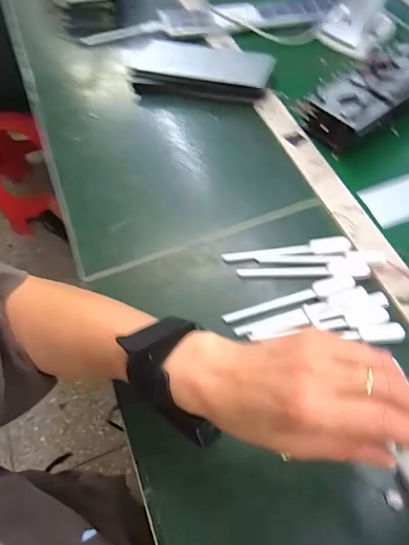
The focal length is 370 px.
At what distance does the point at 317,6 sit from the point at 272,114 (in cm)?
32.9

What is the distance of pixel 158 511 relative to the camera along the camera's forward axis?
30.0cm

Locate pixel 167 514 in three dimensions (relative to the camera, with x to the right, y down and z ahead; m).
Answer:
(-0.027, 0.211, 0.298)

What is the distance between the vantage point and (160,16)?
0.778 meters

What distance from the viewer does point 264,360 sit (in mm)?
212

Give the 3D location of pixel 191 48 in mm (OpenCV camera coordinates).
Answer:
(6, -331, 687)

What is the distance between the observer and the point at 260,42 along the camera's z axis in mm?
716

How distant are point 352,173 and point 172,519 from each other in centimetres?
51.0

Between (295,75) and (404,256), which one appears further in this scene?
(295,75)

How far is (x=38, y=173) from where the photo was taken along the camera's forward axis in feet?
5.933

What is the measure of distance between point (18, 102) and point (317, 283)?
1170mm

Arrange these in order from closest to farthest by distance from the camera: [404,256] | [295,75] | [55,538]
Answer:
[55,538], [404,256], [295,75]

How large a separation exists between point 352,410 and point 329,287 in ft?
0.765

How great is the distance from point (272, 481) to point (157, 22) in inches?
30.49

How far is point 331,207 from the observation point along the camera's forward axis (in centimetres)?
46.5

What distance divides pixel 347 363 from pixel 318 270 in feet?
0.753

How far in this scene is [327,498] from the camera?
273 millimetres

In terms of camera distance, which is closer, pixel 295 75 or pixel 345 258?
pixel 345 258

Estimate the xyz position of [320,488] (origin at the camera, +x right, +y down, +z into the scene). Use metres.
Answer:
(0.104, 0.192, 0.280)

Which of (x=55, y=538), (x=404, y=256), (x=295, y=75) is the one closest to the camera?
(x=55, y=538)

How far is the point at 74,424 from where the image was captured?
1114 mm

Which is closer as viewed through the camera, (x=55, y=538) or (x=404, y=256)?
(x=55, y=538)

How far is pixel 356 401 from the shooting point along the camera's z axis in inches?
6.82
